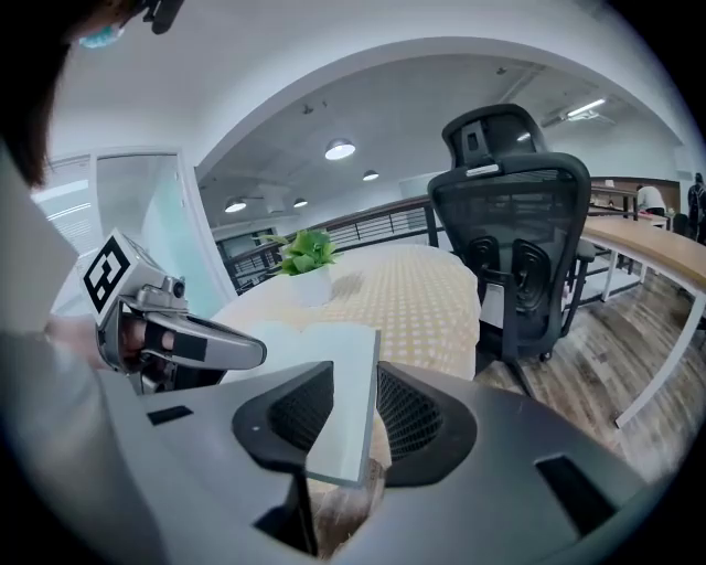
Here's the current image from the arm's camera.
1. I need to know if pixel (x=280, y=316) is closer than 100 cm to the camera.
Yes
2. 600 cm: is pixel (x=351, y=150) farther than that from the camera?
No
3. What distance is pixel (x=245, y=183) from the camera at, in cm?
393.7 cm, roughly.
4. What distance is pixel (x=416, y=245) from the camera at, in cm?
Roughly 72.1 cm from the viewpoint.
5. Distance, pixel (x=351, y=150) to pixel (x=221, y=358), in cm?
approx 322.1 cm
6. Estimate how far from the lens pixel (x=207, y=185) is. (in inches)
Its depth is about 125.2 in.
